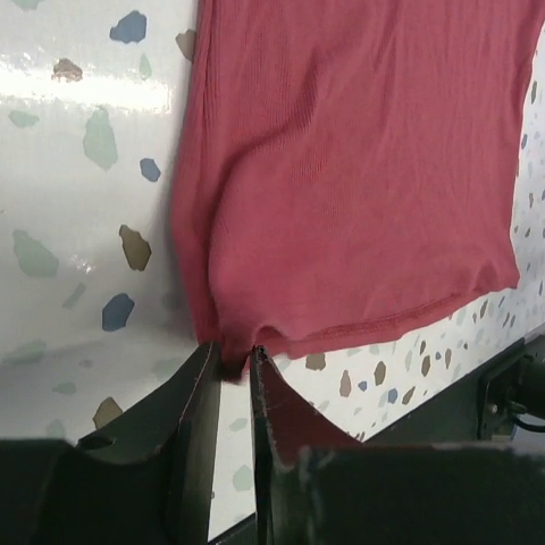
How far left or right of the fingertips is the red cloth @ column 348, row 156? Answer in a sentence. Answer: It's 59 millimeters right.
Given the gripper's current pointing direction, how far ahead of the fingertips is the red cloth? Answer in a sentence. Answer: It's 131 millimeters.
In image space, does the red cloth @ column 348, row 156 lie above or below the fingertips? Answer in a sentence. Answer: The red cloth @ column 348, row 156 appears above the fingertips in the frame.
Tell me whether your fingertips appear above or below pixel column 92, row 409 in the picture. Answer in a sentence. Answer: The fingertips appear above pixel column 92, row 409 in the picture.
